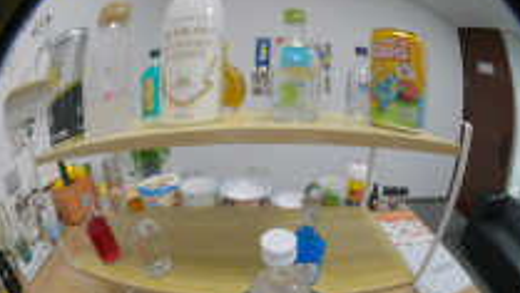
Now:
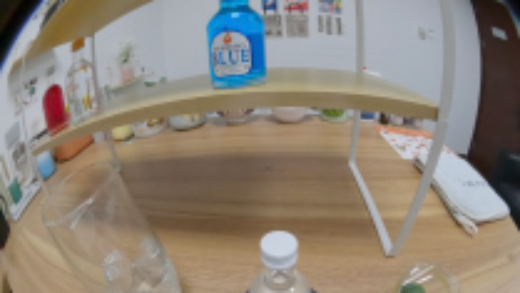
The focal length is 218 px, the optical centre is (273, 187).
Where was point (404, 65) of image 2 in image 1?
hidden
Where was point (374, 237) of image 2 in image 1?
out of view
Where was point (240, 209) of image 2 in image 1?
out of view
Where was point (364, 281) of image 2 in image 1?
out of view
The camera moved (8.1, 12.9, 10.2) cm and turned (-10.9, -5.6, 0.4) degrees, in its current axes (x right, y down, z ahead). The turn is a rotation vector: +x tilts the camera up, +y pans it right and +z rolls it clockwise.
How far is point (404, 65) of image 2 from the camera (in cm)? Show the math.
In image 1: hidden, so can't triangulate
Depth by eye ≈ 151.9 cm
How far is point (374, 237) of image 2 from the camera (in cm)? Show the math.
In image 1: out of view, so can't triangulate
Depth by eye ≈ 22.4 cm
